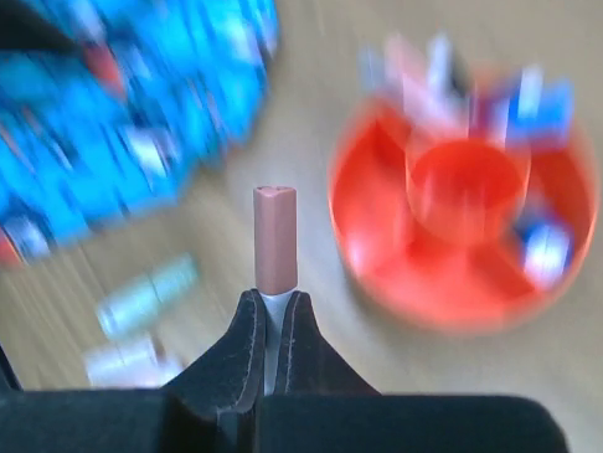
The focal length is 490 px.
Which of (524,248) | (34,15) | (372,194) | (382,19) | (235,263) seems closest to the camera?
(34,15)

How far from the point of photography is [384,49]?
43.5cm

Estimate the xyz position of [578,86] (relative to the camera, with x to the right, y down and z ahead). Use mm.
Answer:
(227, -115, 399)

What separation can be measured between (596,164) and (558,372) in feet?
0.54

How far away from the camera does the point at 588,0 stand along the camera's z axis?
424 mm

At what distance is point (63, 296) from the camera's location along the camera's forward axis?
40.0 centimetres

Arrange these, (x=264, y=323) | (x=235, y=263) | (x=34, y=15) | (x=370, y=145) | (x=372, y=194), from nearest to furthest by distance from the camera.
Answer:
(x=264, y=323), (x=34, y=15), (x=370, y=145), (x=372, y=194), (x=235, y=263)

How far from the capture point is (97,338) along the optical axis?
0.38 meters

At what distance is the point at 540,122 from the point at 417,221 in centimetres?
8.3

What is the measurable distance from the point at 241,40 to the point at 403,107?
18.6 centimetres

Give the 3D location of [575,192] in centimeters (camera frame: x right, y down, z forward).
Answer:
(16.0, -1.9, 28.4)

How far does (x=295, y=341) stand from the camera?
10.2 centimetres

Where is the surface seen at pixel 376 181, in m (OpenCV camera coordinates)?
(0.053, -0.031, 0.344)

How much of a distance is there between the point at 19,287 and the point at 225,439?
16.87 inches

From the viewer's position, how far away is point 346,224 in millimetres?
314

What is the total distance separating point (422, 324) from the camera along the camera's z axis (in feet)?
1.16

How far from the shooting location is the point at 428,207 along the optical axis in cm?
27.2

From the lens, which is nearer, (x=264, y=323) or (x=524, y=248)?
(x=264, y=323)

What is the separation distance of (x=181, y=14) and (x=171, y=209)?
16.8 centimetres

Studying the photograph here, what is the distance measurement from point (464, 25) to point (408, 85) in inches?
7.55

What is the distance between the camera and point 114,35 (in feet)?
1.36

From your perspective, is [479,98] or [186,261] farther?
[186,261]
